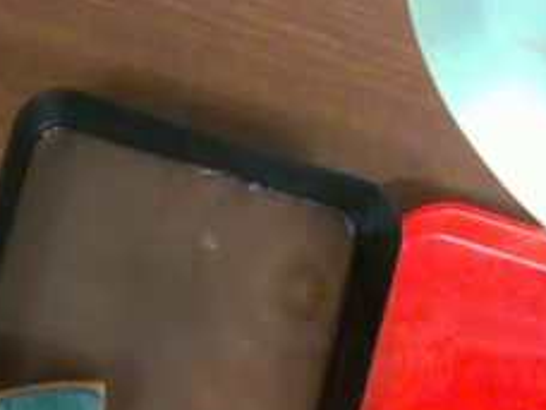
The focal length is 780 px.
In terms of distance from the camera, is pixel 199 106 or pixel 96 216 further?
pixel 199 106

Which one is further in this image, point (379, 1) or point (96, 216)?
point (379, 1)

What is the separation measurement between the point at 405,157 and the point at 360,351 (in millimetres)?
115

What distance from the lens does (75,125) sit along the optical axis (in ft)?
1.241

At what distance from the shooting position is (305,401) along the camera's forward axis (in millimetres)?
393

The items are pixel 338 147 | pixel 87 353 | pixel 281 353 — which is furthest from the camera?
pixel 338 147

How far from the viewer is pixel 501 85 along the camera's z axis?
211 millimetres

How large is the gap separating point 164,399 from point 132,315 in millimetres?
44

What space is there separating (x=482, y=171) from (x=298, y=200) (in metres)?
0.109

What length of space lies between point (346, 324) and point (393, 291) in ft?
0.113

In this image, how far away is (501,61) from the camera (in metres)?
0.206

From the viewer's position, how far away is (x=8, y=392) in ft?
1.078

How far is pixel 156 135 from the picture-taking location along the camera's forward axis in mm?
381

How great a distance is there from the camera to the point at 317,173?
1.259 ft

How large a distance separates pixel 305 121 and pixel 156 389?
161mm

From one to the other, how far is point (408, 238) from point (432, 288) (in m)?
0.030

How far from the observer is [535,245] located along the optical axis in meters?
0.438

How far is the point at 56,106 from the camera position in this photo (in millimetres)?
362

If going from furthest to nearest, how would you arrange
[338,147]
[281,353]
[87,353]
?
[338,147] > [281,353] > [87,353]

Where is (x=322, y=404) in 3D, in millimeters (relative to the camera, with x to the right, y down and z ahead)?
(24, 101, 394)

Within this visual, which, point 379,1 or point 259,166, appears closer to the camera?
point 259,166

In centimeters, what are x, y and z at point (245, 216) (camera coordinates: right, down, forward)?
(-1.5, 0.7, 40.0)

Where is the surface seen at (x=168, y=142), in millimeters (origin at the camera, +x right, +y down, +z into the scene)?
(-52, -30, 383)
